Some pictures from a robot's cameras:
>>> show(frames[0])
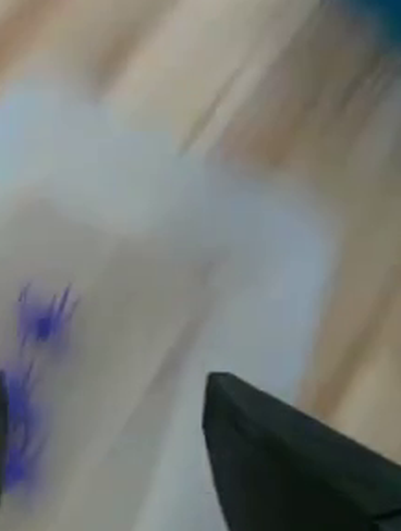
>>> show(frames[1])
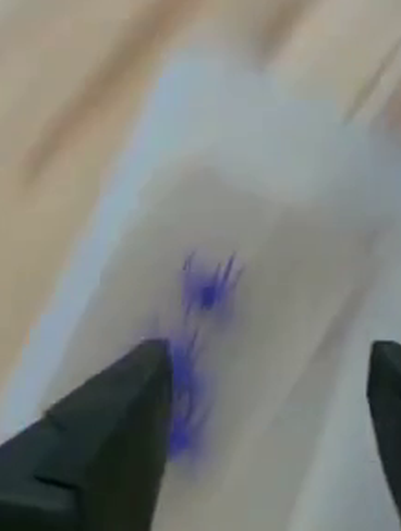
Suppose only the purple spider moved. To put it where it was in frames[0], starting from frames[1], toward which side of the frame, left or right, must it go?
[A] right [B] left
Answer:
B
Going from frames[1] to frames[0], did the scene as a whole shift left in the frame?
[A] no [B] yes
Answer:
B
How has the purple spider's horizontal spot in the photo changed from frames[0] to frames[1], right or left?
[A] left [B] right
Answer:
B
